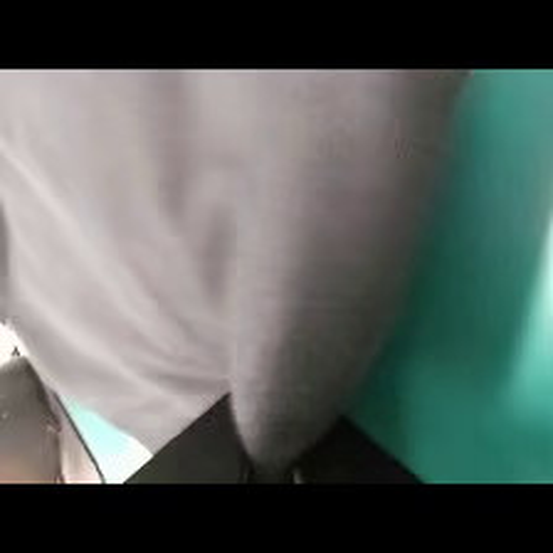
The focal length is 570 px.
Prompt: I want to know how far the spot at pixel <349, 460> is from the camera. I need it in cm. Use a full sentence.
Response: Judging by eye, the spot at pixel <349, 460> is 11.4 centimeters from the camera.

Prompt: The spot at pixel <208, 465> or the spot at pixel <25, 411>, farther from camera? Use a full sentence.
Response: Seen from the camera, of the spot at pixel <208, 465> and the spot at pixel <25, 411> the further one is the spot at pixel <25, 411>.

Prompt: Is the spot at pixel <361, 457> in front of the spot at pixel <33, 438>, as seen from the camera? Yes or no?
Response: Yes.

